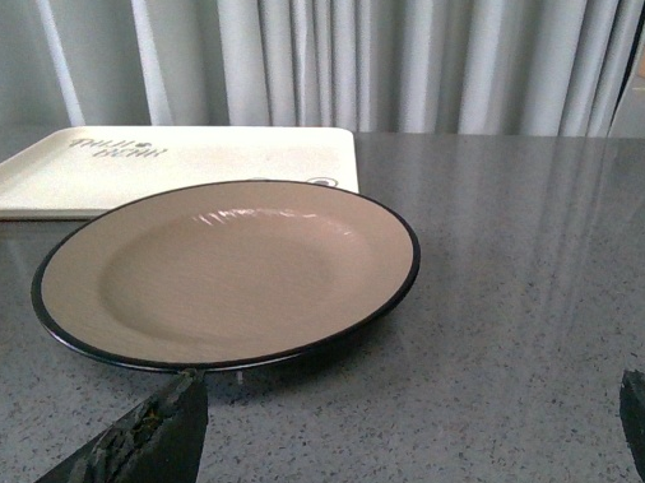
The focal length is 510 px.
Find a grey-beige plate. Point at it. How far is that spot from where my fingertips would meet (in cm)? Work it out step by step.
Where the fingertips would meet: at (402, 385), depth ~ 10.0 cm
Grey-beige plate: at (223, 272), depth ~ 34.4 cm
Forward = object depth - fingertip depth = 34.4 - 10.0 = 24.4 cm
Right of the fingertips ~ -10.2 cm
Down from the fingertips ~ -2.2 cm
Total distance = sqrt(forward**2 + right**2 + down**2) = sqrt(24.4**2 + (-10.2)**2 + (-2.2)**2) = 26.5 cm
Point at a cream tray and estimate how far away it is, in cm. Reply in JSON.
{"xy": [147, 165], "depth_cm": 58.3}
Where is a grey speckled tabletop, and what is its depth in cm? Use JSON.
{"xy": [528, 343], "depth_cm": 31.4}
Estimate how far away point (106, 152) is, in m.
0.620
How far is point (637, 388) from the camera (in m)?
0.096
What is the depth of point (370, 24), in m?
0.652
